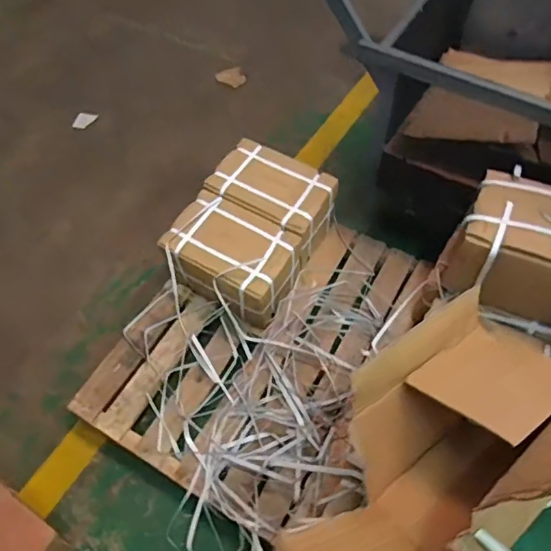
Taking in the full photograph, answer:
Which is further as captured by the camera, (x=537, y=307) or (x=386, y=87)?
(x=386, y=87)

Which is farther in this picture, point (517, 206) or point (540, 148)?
point (540, 148)

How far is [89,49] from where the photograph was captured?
6.698 feet

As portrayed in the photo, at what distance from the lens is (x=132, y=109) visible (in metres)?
2.00

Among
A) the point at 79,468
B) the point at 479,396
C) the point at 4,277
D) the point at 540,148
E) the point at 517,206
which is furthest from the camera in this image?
the point at 4,277

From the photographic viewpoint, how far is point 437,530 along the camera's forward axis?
0.85 metres

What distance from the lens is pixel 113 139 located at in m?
1.93

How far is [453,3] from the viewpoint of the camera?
4.986 feet

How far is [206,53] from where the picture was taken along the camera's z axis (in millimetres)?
2000

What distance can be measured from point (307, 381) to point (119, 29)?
1.59 meters

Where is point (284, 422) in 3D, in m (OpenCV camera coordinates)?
(0.020, 0.347, 1.225)

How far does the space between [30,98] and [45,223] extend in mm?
621

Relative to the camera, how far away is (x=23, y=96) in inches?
79.43

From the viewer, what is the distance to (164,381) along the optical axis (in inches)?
51.15

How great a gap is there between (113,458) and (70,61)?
155.2 cm

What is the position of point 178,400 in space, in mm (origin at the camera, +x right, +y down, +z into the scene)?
(-240, 308, 1277)

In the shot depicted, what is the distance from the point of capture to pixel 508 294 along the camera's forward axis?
1.11 metres

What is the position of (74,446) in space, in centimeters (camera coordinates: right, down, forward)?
(-52.7, 45.0, 136.0)

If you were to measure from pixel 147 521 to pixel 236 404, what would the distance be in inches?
14.02

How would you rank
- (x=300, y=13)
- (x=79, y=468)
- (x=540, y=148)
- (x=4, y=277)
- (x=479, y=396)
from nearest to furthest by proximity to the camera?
(x=479, y=396)
(x=540, y=148)
(x=79, y=468)
(x=4, y=277)
(x=300, y=13)

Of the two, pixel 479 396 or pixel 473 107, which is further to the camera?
pixel 473 107

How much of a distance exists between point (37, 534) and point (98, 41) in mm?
1759

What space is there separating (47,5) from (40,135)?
0.68m
